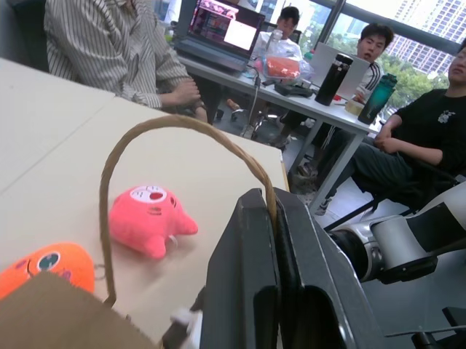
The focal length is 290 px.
**If someone said the pink plush toy at (148,214) is to the right of the orange plush toy at (65,259) in this photo, would they be wrong? Answer in JSON.**
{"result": "no"}

**If I poke the left side of the orange plush toy at (65,259), as seen in the image, does it move closer to the pink plush toy at (148,214)? Answer in JSON.**
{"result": "yes"}

